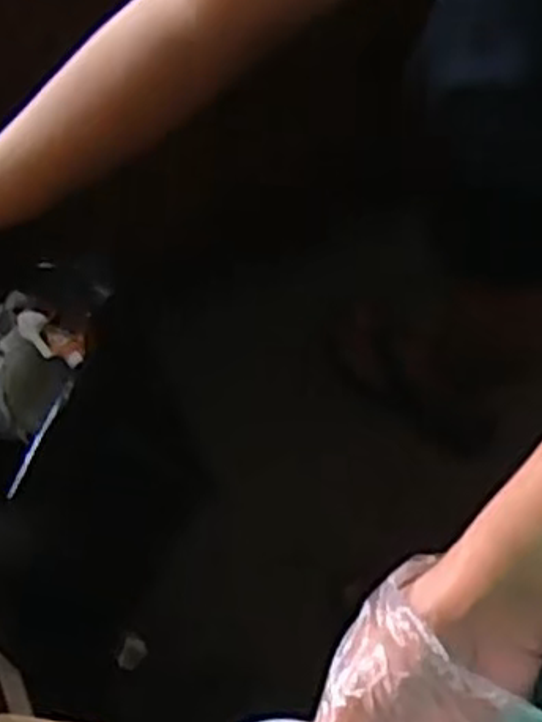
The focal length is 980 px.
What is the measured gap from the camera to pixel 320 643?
155.6 cm

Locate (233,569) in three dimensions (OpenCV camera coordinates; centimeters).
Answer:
(-5.8, 31.3, 152.7)

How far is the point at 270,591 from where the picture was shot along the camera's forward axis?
1.542 metres

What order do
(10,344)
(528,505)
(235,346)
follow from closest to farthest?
1. (528,505)
2. (10,344)
3. (235,346)

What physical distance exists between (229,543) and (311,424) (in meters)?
0.220

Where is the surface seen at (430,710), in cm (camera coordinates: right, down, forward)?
(6.6, 14.4, 43.1)

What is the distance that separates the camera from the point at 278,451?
1.558m

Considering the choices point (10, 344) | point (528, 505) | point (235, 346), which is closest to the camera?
point (528, 505)

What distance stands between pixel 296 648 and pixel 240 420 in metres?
0.355

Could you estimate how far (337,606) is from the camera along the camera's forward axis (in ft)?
5.165

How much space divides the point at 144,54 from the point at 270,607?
1.105 meters

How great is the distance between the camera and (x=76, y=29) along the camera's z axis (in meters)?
0.987

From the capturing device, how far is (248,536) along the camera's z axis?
1.537 meters

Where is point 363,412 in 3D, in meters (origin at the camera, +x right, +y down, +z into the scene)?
(0.145, 0.078, 1.584)

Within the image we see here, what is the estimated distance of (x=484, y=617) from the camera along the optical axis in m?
0.432

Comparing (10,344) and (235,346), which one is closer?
(10,344)

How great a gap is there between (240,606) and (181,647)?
4.16 inches

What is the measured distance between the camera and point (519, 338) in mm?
1577

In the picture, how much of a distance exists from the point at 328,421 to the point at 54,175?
0.967 metres

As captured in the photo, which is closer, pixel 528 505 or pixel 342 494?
pixel 528 505

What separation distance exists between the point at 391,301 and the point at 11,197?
0.952m

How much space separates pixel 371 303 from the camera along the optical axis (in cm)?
153.5

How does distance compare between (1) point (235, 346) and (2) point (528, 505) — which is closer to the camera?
(2) point (528, 505)
